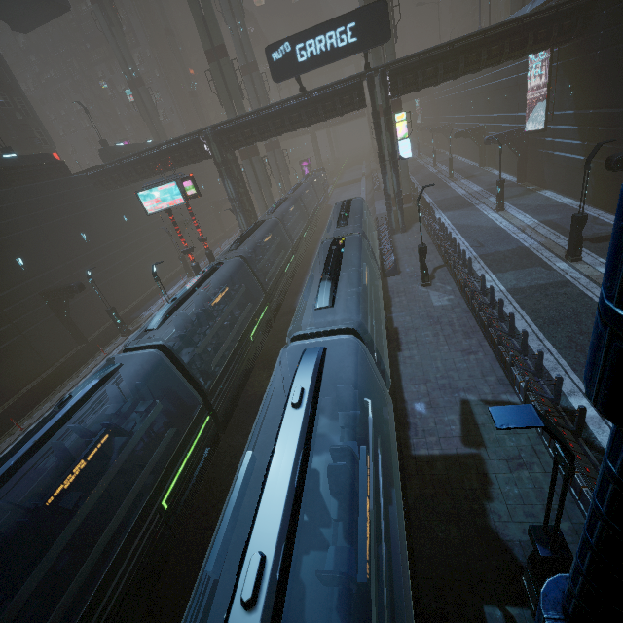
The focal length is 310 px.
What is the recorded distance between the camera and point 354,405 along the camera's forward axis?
7262 millimetres

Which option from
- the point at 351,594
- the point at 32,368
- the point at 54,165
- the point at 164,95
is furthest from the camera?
the point at 164,95

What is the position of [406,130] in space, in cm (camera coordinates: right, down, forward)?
(719, -1369, 2361)

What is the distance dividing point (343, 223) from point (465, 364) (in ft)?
29.3

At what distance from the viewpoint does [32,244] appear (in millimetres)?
23438

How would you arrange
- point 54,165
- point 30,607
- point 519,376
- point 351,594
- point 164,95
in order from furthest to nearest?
point 164,95, point 54,165, point 519,376, point 30,607, point 351,594

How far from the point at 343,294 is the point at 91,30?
7538cm

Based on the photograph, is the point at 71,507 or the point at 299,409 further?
the point at 71,507

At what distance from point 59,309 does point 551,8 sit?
39.1m

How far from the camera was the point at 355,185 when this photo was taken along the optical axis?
61.4 m

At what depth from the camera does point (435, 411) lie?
11023mm

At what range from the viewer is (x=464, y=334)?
553 inches

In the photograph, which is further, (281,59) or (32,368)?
(32,368)

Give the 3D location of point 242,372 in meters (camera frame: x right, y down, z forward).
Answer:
(-3.28, 2.91, 14.89)

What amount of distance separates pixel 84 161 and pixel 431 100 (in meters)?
76.6

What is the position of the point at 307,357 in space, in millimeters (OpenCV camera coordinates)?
(-99, 1043, 7023)

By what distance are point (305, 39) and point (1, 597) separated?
26.8 meters

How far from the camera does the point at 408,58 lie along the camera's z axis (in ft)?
71.5

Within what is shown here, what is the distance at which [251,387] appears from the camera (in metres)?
16.6

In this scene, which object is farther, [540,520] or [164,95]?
[164,95]

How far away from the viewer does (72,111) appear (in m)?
63.7

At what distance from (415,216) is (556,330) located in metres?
20.6

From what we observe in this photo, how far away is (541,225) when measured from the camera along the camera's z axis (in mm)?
21469
